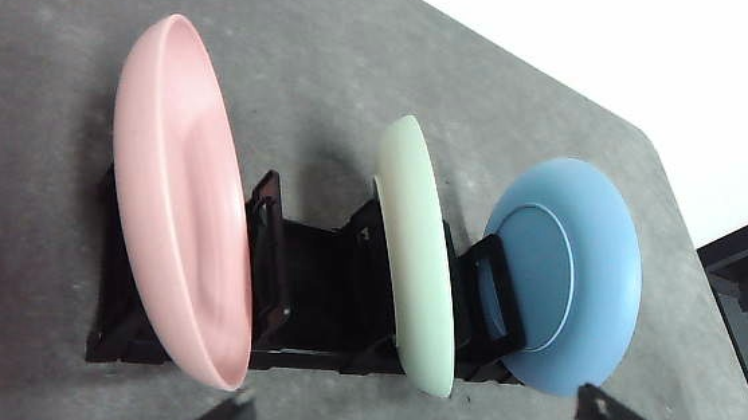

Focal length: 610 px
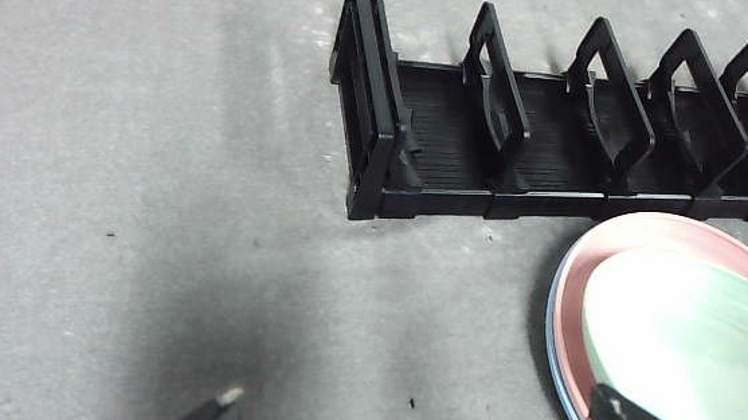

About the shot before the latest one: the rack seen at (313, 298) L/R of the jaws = left
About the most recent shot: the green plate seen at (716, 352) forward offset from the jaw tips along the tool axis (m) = 0.247
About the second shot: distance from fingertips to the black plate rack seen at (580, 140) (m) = 0.359
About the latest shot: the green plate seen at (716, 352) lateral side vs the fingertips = right
